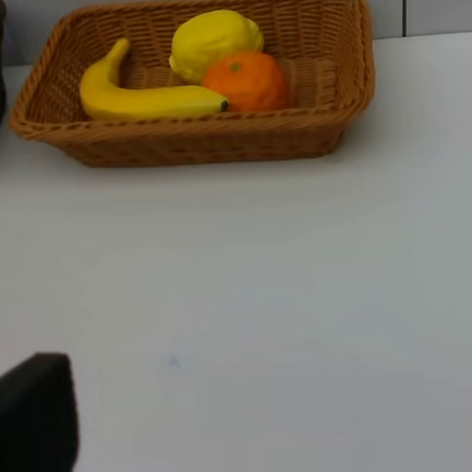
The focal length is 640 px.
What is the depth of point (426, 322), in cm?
43.8
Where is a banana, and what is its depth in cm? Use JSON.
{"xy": [145, 101], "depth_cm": 54.0}
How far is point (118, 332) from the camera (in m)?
0.461
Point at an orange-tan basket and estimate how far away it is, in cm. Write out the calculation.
Position in the image: (198, 146)
Edges: (17, 95), (374, 69)
Apparent size = sqrt((374 - 17)**2 + (95 - 69)**2) = 358 px
True size ~ 29.9 cm
Depth = focal length * true size / apparent size = 640 * 29.9 / 358 = 53.5 cm
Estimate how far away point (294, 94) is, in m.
0.608
